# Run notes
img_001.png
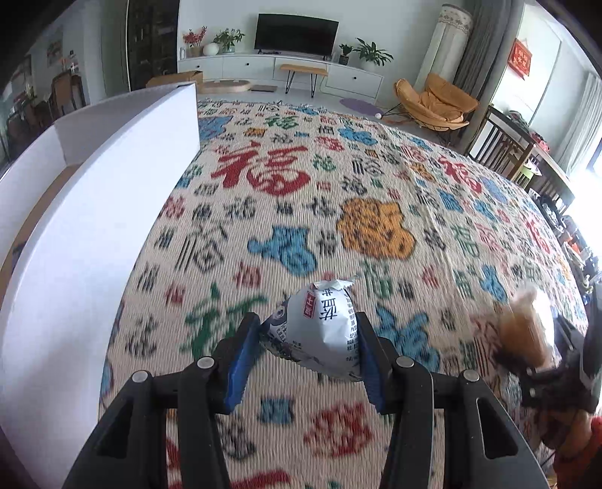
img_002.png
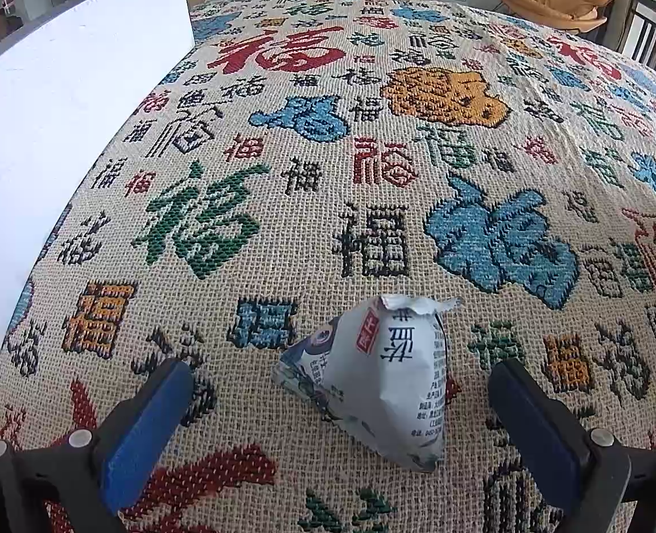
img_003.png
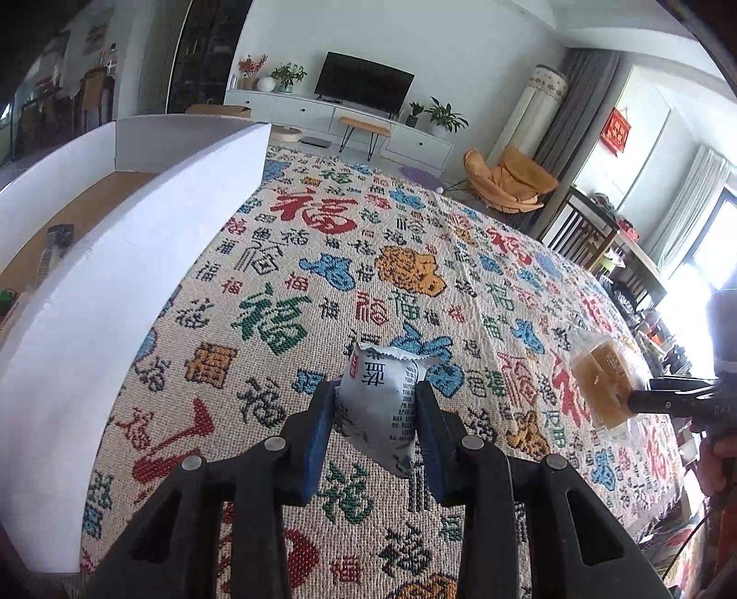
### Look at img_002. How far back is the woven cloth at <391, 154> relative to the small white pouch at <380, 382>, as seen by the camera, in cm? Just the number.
9.1

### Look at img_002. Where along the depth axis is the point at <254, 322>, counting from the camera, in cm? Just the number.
12.2

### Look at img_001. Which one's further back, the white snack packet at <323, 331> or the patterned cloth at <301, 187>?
patterned cloth

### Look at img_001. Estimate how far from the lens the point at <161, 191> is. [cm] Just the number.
19.6

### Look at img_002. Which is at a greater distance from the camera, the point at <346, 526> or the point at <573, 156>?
point at <573, 156>

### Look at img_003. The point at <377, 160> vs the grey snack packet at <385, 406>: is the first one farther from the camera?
Yes

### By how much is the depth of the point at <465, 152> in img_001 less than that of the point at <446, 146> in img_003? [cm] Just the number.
55.9

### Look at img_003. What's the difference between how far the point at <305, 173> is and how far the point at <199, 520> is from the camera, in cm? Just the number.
39.7

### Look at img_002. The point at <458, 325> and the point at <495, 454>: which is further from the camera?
point at <458, 325>

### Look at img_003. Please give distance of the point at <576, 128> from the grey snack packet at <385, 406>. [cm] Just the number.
284.7

